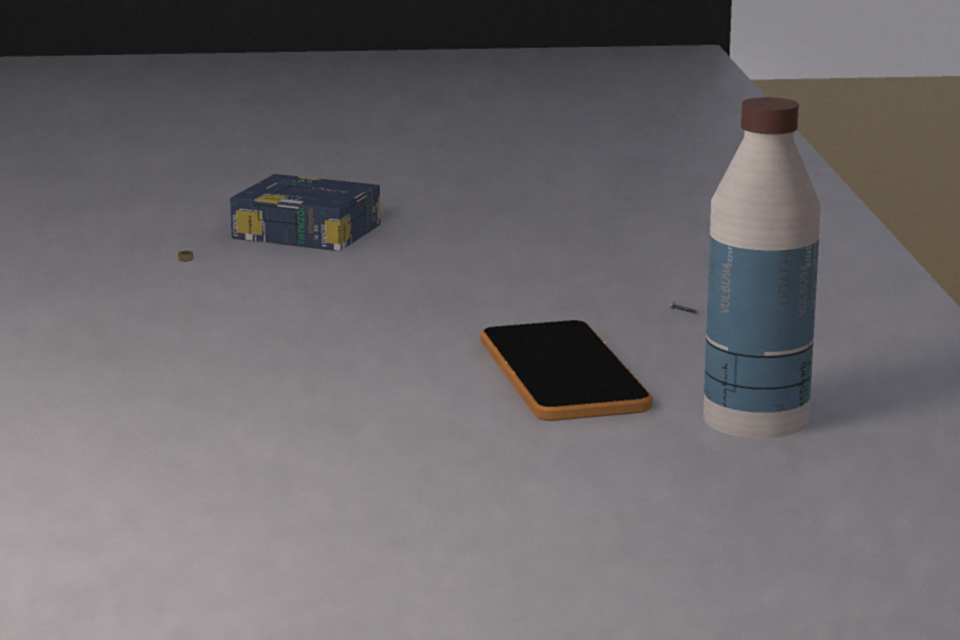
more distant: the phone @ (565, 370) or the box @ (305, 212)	box
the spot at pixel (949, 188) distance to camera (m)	4.88
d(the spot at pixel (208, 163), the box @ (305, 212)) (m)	0.25
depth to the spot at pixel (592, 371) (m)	1.22
